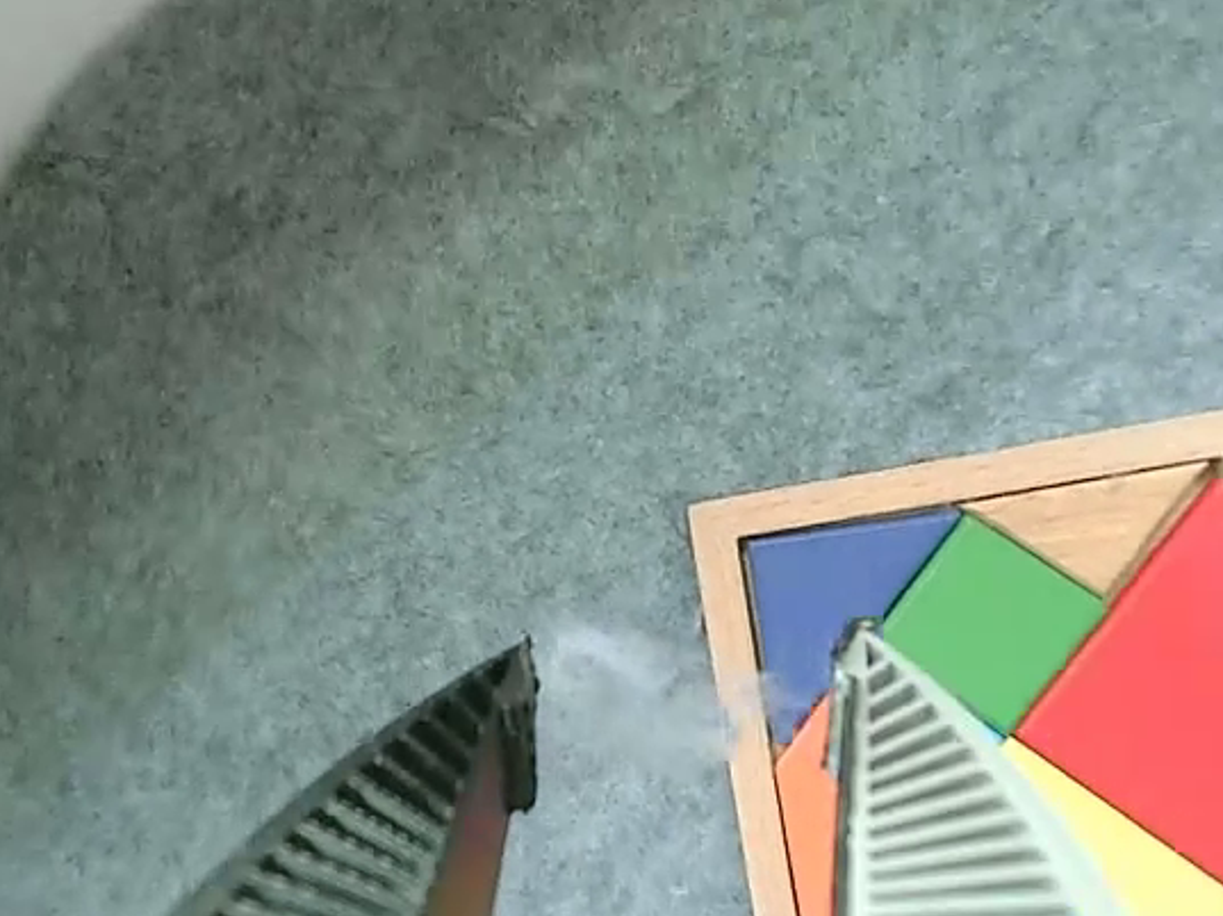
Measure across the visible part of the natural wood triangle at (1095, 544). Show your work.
True size: about 2.4 cm
Edges: (1085, 480), (1104, 593)
Size in pixels = sqrt((1104 - 1085)^2 + (593 - 480)^2) = 115 px
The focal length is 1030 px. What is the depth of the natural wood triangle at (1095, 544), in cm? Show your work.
Depth = focal length * true size / size in pixels = 1030 * 2.4 / 115 = 21.5 cm
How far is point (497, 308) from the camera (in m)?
0.263
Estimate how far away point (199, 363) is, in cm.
28.8
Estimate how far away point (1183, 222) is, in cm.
22.0
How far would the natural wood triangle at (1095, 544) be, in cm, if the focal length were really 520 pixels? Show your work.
Depth = focal length * true size / size in pixels = 520 * 2.4 / 115 = 10.9 cm
